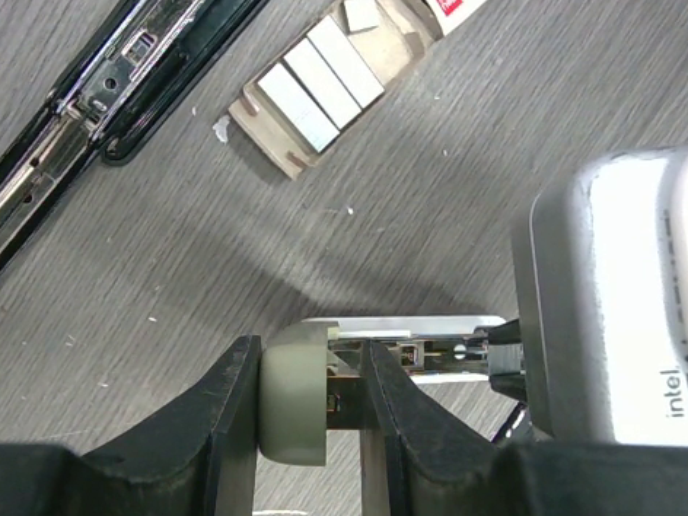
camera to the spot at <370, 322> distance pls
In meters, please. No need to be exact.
0.24 m
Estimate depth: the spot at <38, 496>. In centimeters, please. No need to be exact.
3 cm
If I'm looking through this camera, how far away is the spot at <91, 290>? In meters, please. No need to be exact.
0.22 m
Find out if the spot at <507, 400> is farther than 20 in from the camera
no
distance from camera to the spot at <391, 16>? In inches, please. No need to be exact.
9 in
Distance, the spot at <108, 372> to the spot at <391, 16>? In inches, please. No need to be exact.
7 in
